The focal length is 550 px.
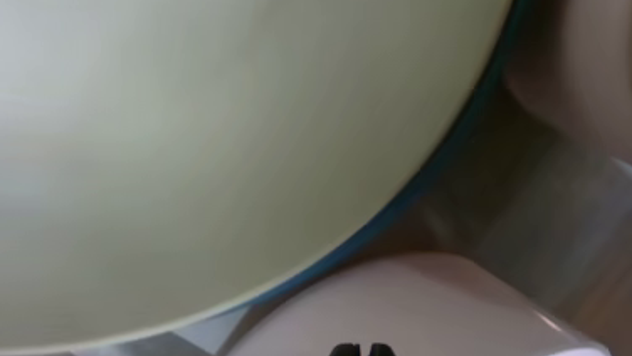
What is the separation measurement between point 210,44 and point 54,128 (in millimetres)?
48

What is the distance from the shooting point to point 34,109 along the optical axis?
15.5 cm

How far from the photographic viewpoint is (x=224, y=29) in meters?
0.154

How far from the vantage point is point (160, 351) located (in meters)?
0.199

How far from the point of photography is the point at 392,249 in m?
0.198

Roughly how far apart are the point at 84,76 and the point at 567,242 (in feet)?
0.577

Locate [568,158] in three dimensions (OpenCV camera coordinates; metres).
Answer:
(0.095, -0.007, 0.196)

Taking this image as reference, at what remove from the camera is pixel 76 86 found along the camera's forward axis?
0.513 ft

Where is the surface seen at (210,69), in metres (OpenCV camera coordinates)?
(-0.029, -0.030, 0.156)

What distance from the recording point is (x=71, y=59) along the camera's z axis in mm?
155

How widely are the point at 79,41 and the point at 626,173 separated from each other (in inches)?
7.57

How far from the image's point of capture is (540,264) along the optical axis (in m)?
0.205

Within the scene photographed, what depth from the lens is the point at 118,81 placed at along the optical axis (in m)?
0.157

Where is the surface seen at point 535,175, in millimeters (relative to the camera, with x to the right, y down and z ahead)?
(82, -1, 196)

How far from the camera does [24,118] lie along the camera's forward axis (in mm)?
155
